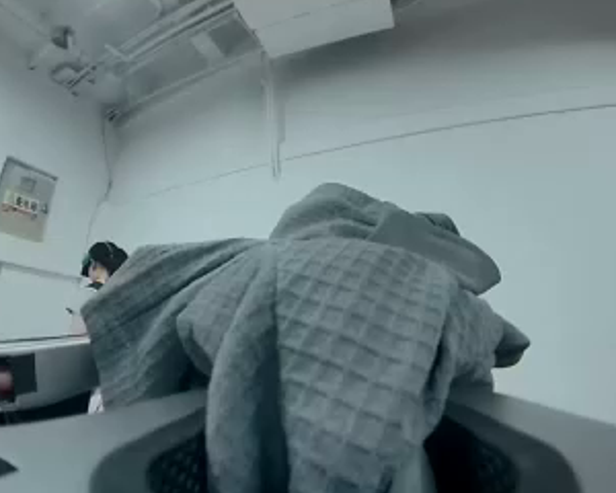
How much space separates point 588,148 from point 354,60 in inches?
62.45

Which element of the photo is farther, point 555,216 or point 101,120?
point 101,120

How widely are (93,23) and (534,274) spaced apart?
336.6cm

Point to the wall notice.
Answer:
[23,196]

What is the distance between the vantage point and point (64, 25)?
1519 millimetres

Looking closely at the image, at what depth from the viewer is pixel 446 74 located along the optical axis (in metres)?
1.646

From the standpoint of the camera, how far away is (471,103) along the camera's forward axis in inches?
60.87

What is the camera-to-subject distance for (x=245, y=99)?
7.243 ft

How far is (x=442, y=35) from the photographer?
170.8 cm

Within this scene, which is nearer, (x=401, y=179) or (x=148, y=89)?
(x=401, y=179)

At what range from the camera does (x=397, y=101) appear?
68.36 inches

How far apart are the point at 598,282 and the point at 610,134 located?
0.839 m

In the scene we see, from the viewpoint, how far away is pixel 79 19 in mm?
1609

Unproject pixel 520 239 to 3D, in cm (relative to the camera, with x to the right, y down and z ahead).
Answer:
(103.3, -1.9, 132.3)

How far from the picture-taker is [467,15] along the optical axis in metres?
1.665

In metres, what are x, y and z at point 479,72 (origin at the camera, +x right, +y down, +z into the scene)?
(1.045, -1.054, 1.564)

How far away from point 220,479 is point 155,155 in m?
2.842

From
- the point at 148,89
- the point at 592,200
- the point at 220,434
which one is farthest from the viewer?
the point at 148,89
